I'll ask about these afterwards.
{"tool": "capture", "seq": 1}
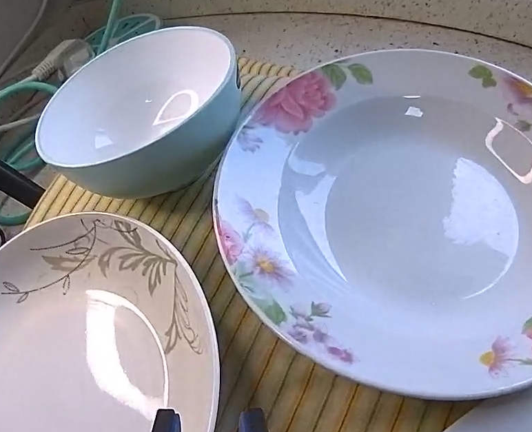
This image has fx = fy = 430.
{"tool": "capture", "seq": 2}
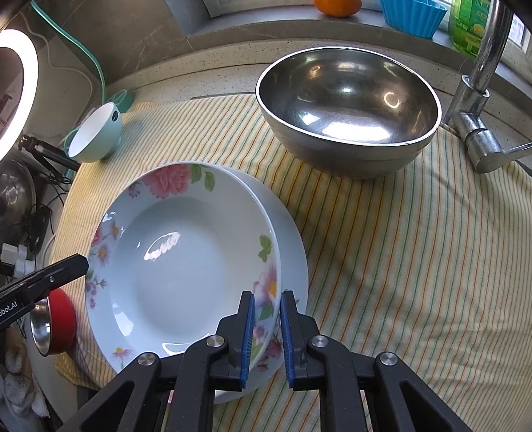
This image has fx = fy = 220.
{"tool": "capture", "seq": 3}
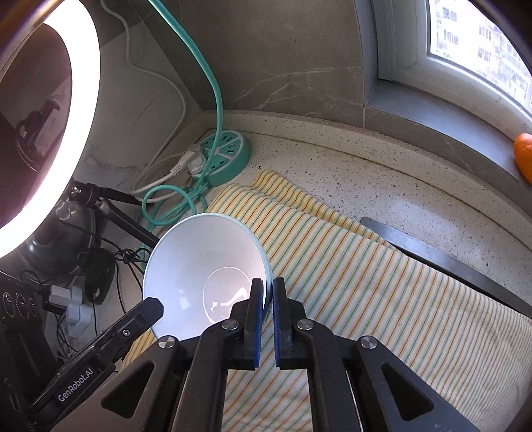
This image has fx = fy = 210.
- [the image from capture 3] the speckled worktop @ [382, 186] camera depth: 24.9 cm
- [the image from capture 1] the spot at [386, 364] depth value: 12.6 cm
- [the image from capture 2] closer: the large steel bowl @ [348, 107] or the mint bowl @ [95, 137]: the large steel bowl
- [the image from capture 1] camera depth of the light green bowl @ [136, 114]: 23.1 cm
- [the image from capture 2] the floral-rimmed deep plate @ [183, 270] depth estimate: 16.1 cm
